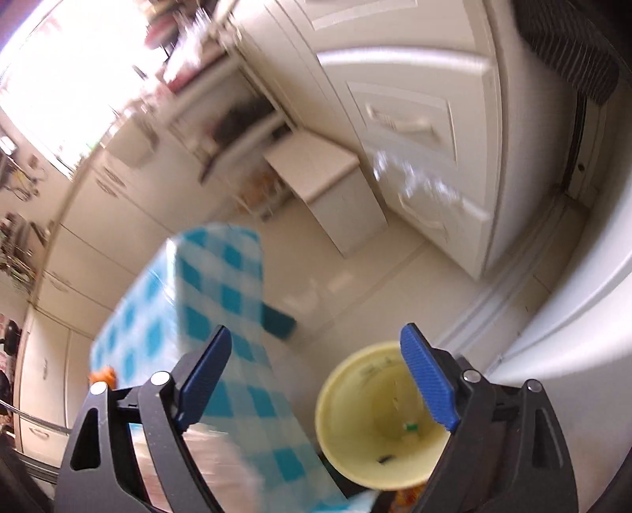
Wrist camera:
which farther the spot at 149,239 vs the spot at 470,270 - the spot at 149,239
farther from viewpoint the spot at 211,153 vs the bin seen at 379,418 - the spot at 211,153
viewer distance to the spot at 348,289 - 688 mm
foreground pick, the spot at 291,251 vs the spot at 189,284 - the spot at 189,284
the spot at 126,182 depth - 808 mm
